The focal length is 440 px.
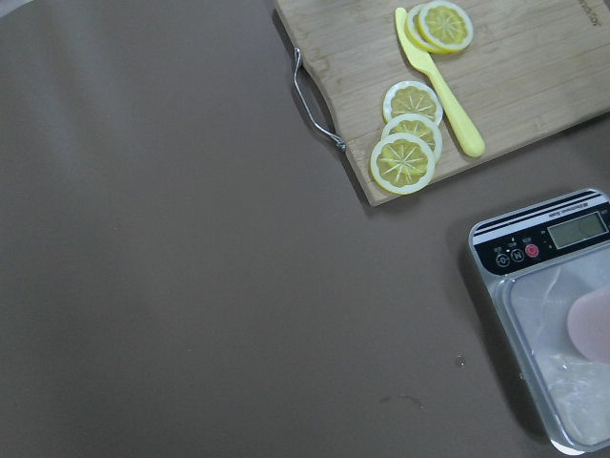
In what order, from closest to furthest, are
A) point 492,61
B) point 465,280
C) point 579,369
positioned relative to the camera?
1. point 579,369
2. point 465,280
3. point 492,61

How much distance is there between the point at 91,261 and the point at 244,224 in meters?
0.140

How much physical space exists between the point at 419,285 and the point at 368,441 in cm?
14.1

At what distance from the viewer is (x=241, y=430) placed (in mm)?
369

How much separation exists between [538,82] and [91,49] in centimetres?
44.9

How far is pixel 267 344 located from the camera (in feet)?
1.268

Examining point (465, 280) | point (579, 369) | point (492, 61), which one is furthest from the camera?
point (492, 61)

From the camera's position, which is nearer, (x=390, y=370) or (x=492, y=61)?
(x=390, y=370)

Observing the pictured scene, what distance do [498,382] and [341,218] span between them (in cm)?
20.0

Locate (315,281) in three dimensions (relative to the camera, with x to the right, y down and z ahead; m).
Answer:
(0.009, 0.046, 0.401)

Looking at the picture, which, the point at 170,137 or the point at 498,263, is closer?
the point at 498,263

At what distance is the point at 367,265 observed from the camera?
1.336 feet

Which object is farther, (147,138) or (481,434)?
(147,138)

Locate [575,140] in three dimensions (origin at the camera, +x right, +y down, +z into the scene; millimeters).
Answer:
(274, -92, 449)

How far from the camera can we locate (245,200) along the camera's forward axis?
0.415m

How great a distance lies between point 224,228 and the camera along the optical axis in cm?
40.8

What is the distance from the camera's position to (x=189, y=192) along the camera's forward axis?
41.4 centimetres

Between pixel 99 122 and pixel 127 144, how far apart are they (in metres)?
0.036

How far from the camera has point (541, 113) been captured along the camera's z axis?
0.435 meters

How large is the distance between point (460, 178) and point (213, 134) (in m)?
0.244

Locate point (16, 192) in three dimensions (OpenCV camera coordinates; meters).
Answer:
(-0.266, -0.036, 0.406)

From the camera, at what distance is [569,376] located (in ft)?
1.172

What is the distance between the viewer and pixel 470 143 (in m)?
0.413
